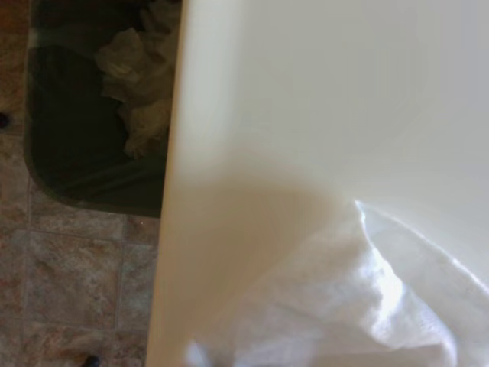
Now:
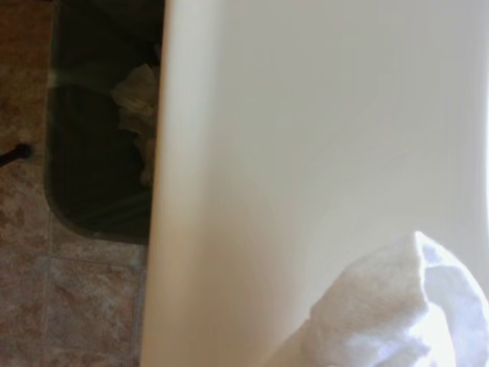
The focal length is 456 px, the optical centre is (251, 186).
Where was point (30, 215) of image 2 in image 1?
[8, 187]
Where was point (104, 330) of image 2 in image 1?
[86, 305]
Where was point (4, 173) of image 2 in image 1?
out of view
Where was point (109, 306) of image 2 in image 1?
[92, 281]
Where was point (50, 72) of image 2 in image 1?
[31, 32]
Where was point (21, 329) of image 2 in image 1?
[0, 304]
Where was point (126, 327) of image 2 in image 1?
[109, 302]
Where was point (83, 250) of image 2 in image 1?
[64, 223]
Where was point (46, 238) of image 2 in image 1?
[25, 210]
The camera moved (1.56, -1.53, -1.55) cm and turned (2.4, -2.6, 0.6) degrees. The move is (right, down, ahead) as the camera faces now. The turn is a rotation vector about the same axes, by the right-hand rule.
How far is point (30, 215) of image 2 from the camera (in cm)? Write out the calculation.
In image 1: (8, 187)
Lens distortion: small
With the camera's turn undone = (8, 187) rotated by (-2.4, 2.6, -0.6) degrees = (34, 208)
Parallax in y = 208 - 215 = -7 px, too small to triangulate
Depth ≈ 103.5 cm
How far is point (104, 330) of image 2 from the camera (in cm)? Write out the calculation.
In image 1: (86, 305)
Lens distortion: small
With the camera's turn undone = (86, 305) rotated by (-2.4, 2.6, -0.6) degrees = (109, 325)
Parallax in x = 109 - 104 = 5 px, too small to triangulate
Depth ≈ 105.4 cm
